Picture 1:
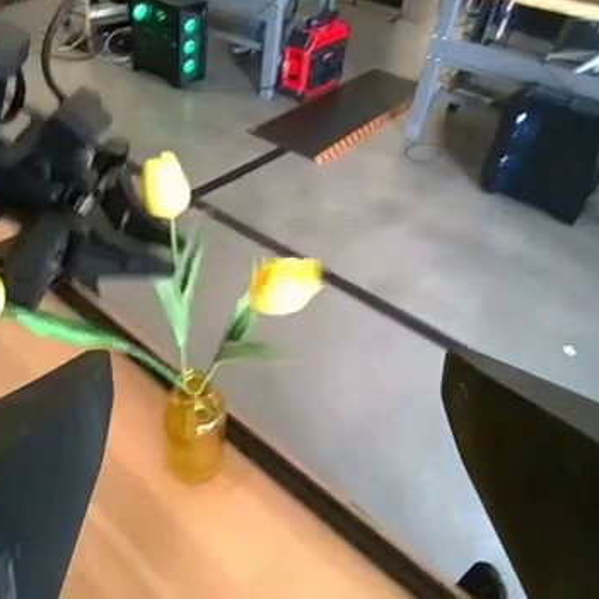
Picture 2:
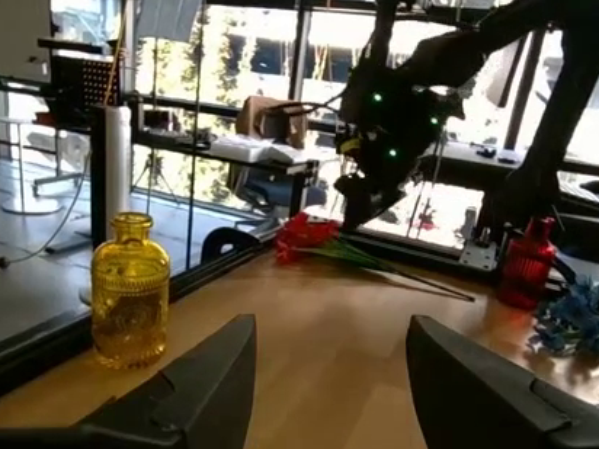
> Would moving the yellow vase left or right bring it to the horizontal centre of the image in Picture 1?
Right
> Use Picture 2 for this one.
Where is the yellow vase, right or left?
Left
